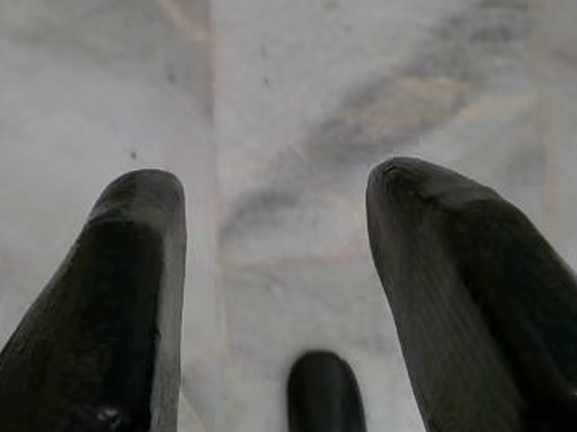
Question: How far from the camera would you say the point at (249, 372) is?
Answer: The camera is 0.679 metres from the point at (249, 372).

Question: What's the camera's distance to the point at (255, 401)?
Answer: Roughly 0.676 metres from the viewpoint.

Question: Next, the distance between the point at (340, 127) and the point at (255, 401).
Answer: My estimate is 0.292 metres.

